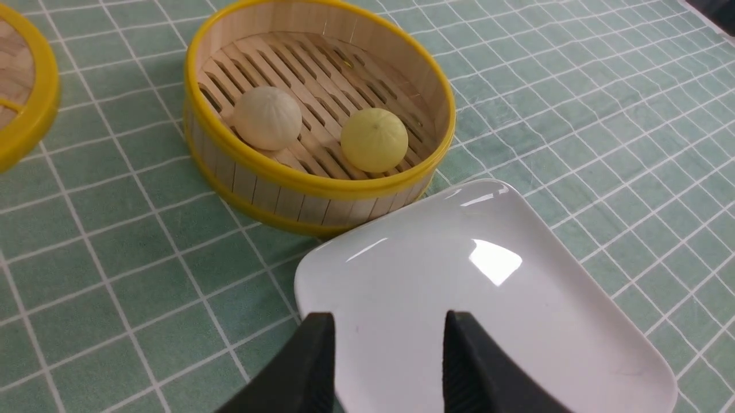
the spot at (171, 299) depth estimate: 13.8 inches
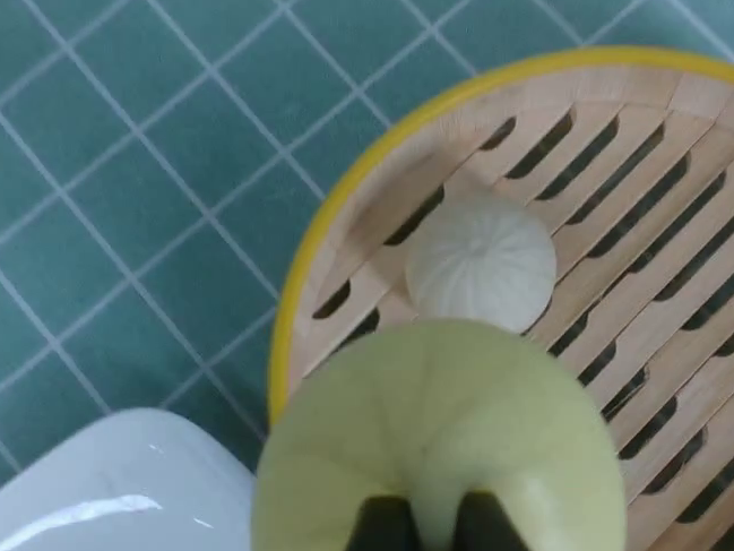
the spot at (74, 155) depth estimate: 17.1 inches
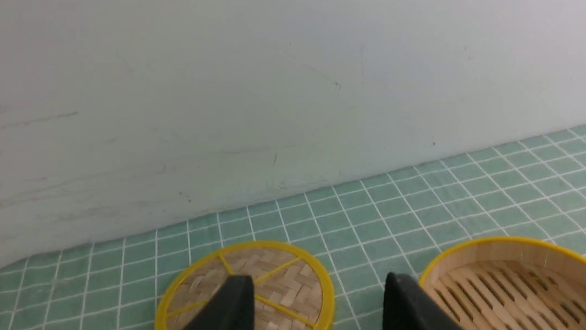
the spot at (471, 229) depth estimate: 27.7 inches
